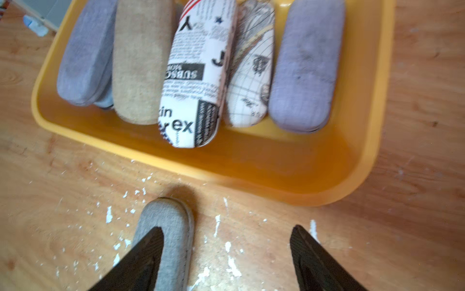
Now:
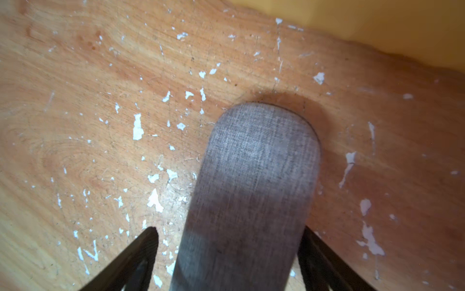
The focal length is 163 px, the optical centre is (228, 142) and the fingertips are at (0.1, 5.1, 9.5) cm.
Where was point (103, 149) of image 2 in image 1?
[88, 231]
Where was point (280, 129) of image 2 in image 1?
[164, 214]
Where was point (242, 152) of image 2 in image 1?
[149, 227]
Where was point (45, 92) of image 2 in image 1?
[56, 198]
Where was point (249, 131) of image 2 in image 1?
[152, 216]
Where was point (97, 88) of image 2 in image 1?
[87, 193]
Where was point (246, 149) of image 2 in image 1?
[150, 226]
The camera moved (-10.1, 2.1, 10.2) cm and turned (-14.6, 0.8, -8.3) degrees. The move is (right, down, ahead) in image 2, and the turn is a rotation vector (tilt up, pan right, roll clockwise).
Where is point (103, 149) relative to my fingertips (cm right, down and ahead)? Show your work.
Same point in image 1: (88, 231)
Lens distortion: small, but non-square pixels can throw off triangulation
Estimated depth ≈ 13.9 cm
Right of the camera = (x − centre x) × depth ÷ focal length = (103 − 228) × 13.9 ÷ 163 = -10.7 cm
Down from the camera = (y − centre y) × depth ÷ focal length = (149 − 142) × 13.9 ÷ 163 = 0.6 cm
From the fingertips = (right, down, depth) − fingertips = (-10.7, 0.6, 13.9) − (0.1, 5.1, 9.5) = (-10.8, -4.5, 4.4) cm
If I closed now, would that point be between the fingertips? no
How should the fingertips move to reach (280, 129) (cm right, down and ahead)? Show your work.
Same point in image 1: (164, 214)
Lens distortion: small
Without the rotation = (164, 214) rotated by (14.6, -0.8, 8.3) degrees = (160, 160)
Parallax in x = 160 − 280 = -120 px
Pixels from centre = 160 − 228 = -68 px
Depth = (focal length × move right − pixels from centre × move ahead) ÷ parallax = (163 × (-10.1) − (-68) × 10.2) ÷ (-120) = (-1646.3 − (-693.6)) ÷ (-120) = -952.7 ÷ (-120) = 7.9 cm
Right of the camera = (x − centre x) × depth ÷ focal length = (280 − 228) × 7.9 ÷ 163 = 2.5 cm
Down from the camera = (y − centre y) × depth ÷ focal length = (129 − 142) × 7.9 ÷ 163 = -0.6 cm
From the fingertips = (right, down, depth) − fingertips = (2.5, -0.6, 7.9) − (0.1, 5.1, 9.5) = (2.4, -5.7, -1.6) cm
If I closed now, would that point be between the fingertips? no
